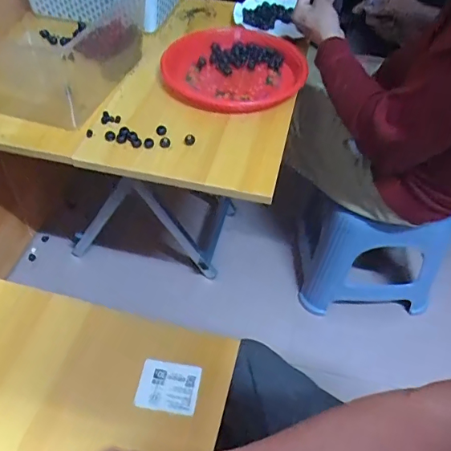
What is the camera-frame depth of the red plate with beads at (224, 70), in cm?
82.0
